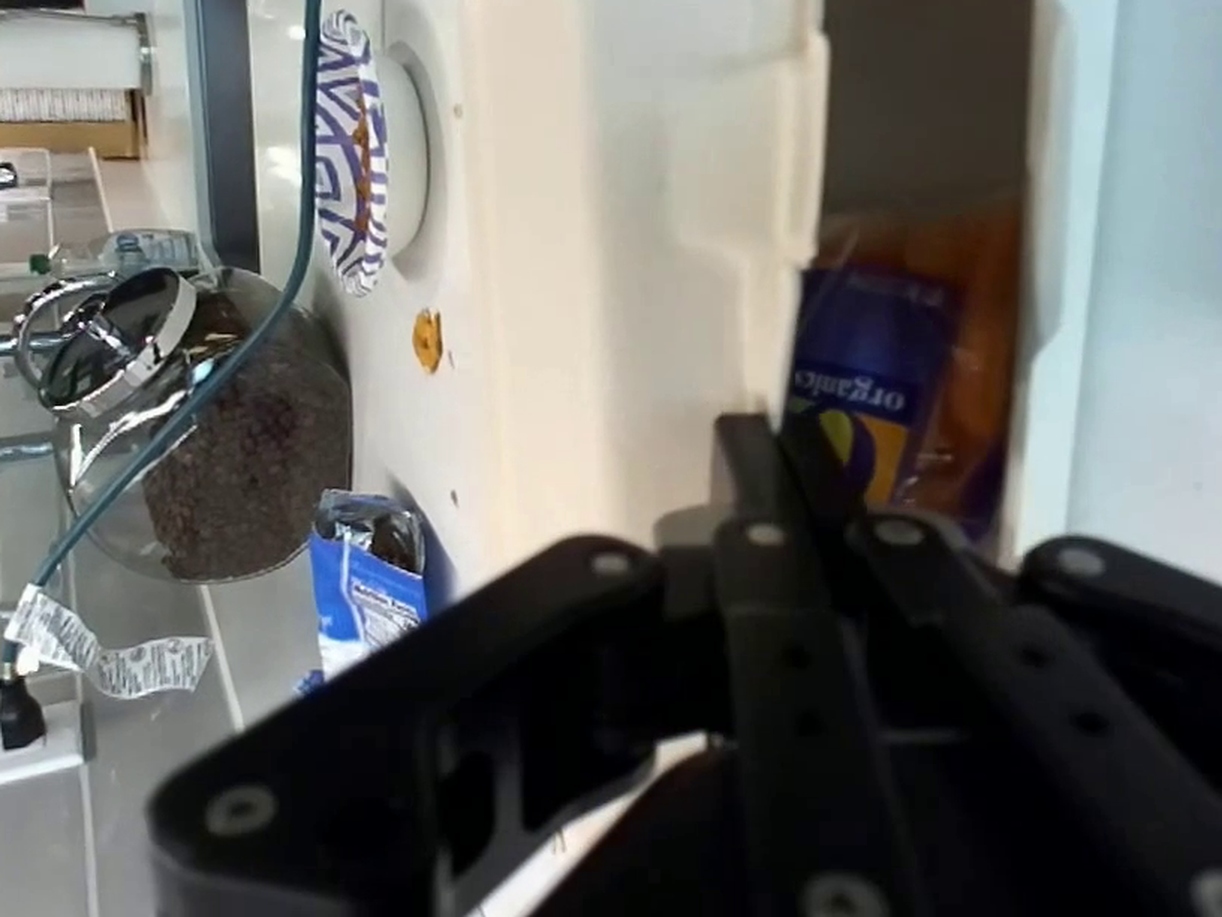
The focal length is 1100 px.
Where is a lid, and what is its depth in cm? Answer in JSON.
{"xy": [126, 342], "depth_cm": 76.2}
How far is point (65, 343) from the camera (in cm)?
79.6
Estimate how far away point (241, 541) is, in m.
0.826
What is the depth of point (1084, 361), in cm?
21.7
